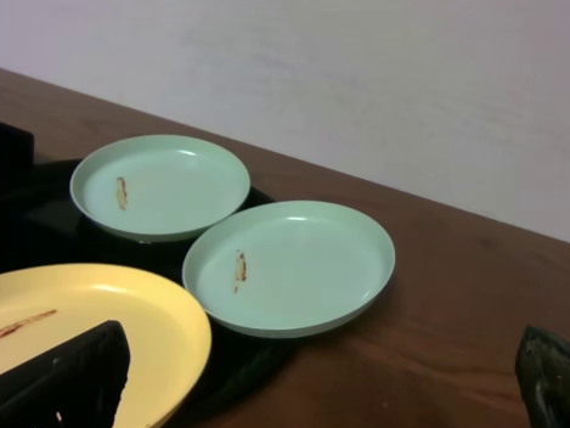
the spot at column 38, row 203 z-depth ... 43 cm
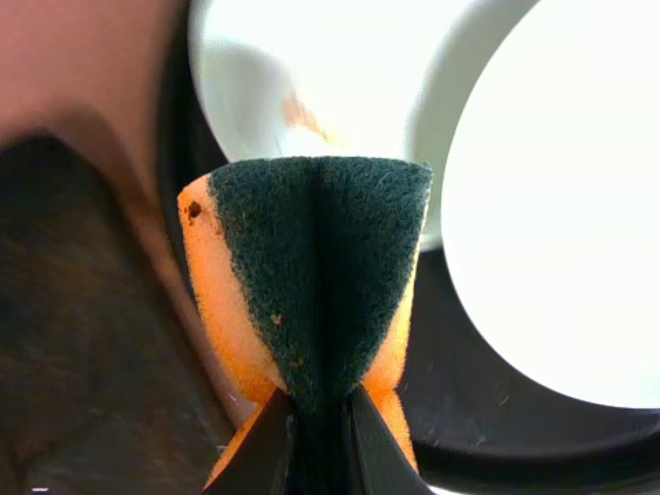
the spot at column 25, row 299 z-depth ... 22 cm
